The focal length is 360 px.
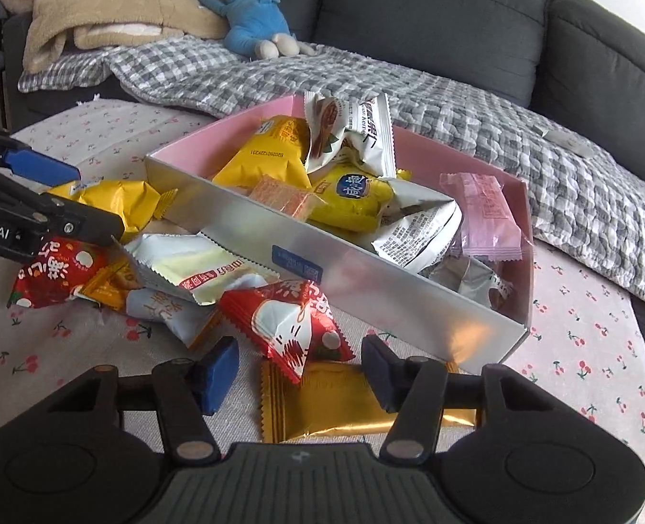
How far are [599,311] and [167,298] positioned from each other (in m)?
0.337

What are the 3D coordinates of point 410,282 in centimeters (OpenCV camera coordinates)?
(4.2, 1.0, 16.7)

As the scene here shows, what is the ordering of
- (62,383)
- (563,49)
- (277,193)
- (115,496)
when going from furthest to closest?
(563,49) > (277,193) > (62,383) > (115,496)

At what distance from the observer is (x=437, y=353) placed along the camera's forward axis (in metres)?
0.183

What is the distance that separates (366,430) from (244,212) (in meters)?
0.129

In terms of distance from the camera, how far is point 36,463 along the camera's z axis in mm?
39

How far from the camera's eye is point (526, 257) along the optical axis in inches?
7.80

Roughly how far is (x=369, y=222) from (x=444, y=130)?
0.187 metres

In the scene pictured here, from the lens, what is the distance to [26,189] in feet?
0.350

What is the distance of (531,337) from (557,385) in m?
0.040

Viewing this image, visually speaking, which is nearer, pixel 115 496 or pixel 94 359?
pixel 115 496

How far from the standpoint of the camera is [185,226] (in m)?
0.227

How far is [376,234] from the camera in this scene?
0.204m

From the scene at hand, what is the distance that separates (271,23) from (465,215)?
2.158 feet

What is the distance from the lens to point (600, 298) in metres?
0.263

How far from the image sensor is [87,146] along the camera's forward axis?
12.50 inches

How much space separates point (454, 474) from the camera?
0.159 ft

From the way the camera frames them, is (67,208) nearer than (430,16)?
Yes

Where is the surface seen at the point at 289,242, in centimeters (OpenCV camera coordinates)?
(-1.7, -1.0, 18.9)

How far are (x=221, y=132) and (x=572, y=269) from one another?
35.1 cm

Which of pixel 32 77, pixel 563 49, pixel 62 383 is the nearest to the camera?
pixel 62 383

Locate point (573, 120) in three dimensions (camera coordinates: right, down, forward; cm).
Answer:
(58.7, -32.3, 62.1)

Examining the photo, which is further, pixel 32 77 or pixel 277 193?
pixel 32 77
